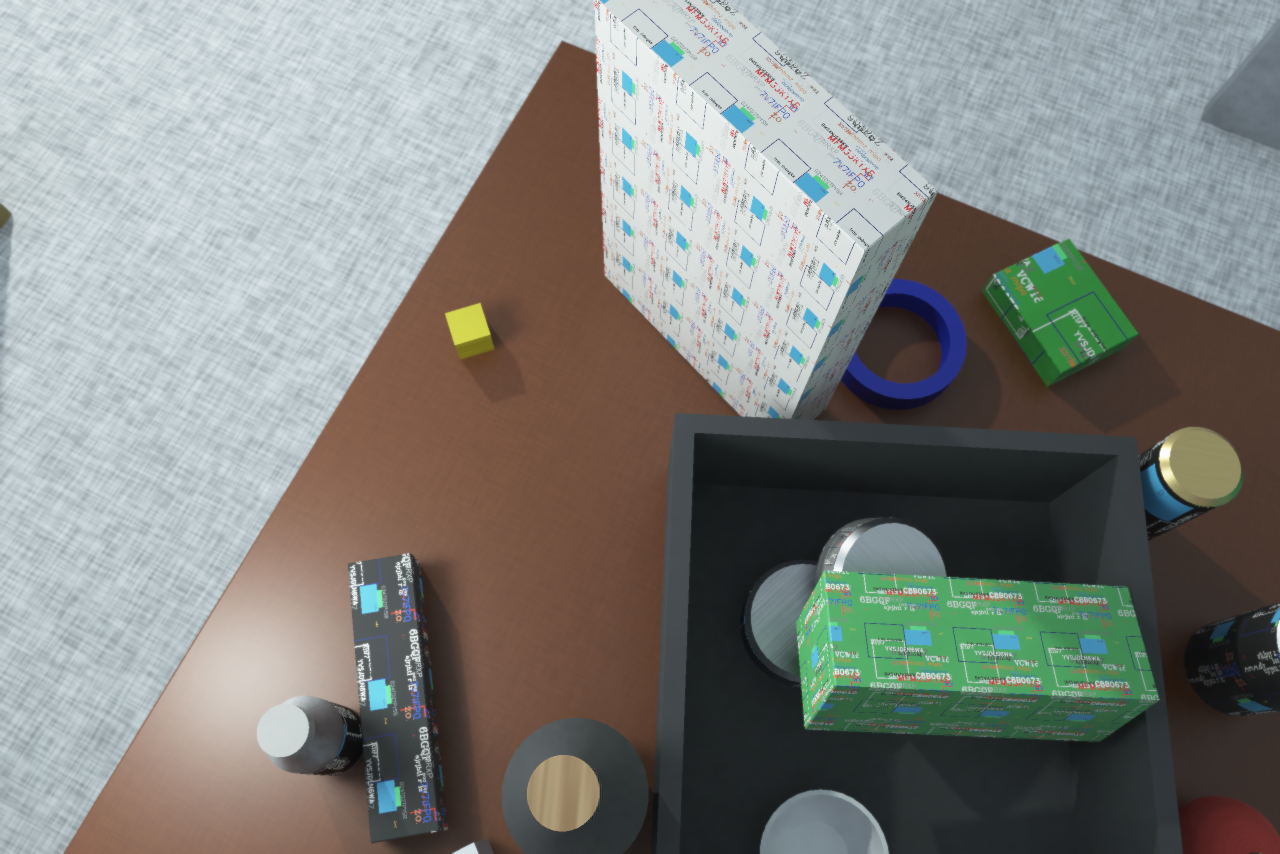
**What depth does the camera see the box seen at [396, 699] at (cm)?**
70.5 cm

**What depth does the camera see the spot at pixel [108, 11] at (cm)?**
185.7 cm

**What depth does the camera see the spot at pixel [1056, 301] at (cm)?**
81.6 cm

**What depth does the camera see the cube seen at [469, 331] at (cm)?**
80.3 cm

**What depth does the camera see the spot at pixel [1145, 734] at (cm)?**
62.5 cm

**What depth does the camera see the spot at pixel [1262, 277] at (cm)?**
171.5 cm

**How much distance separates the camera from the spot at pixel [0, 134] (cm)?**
177.1 cm

